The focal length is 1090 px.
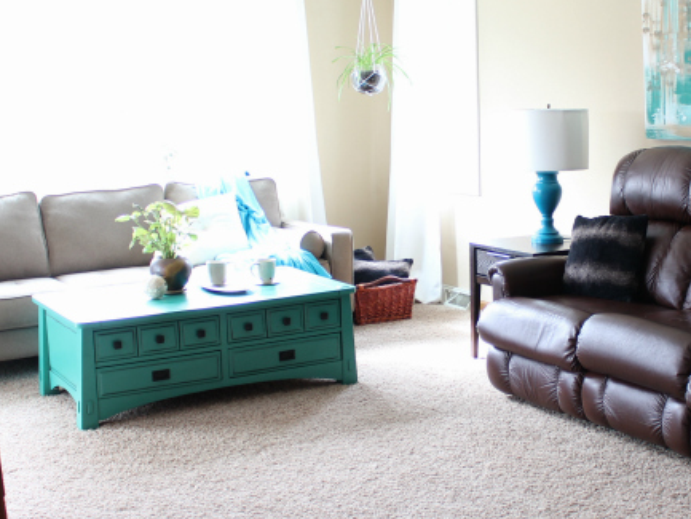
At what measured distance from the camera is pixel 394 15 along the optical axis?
7000mm

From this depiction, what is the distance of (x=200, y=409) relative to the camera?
4780 mm

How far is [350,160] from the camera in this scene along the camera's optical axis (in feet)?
23.8

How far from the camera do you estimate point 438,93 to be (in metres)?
6.75

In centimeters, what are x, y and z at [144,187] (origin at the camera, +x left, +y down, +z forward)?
(114, -41, 637)

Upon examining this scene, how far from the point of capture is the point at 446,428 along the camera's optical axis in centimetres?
437

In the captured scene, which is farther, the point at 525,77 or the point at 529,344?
the point at 525,77

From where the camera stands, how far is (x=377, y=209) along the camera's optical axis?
7388 millimetres

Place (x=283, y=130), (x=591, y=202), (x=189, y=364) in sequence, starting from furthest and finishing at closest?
(x=283, y=130)
(x=591, y=202)
(x=189, y=364)

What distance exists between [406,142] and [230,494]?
3.59 m

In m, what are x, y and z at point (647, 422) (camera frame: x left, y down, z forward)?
(-1.10, 0.60, 3.88)

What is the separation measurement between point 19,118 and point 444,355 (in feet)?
9.29

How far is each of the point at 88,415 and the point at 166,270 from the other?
2.39 ft

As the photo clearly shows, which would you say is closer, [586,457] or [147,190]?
[586,457]

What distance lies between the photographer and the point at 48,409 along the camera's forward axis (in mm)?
4912

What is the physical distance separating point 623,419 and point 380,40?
12.8ft

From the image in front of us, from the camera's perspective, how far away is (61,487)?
3946 mm

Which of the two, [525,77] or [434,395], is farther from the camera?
[525,77]

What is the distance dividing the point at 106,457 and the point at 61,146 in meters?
2.83

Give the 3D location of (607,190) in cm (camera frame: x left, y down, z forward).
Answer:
(-136, -36, 553)

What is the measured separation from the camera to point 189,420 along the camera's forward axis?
463cm

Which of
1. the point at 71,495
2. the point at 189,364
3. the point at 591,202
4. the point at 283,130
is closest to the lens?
the point at 71,495

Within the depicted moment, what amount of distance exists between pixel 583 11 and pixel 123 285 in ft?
8.86
